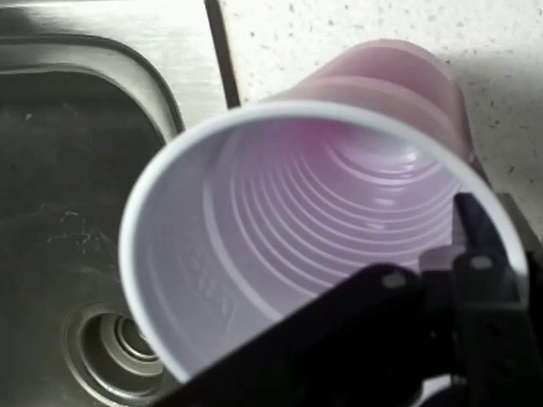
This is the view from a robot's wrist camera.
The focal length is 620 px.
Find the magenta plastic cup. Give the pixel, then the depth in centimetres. (x=322, y=210), 21.6 centimeters
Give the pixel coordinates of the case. I can't see the case here.
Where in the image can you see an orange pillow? I can't answer that: there isn't an orange pillow in the photo.
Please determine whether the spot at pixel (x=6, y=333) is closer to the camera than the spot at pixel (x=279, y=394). Nope.
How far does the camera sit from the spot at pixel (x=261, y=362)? 10.2 centimeters.
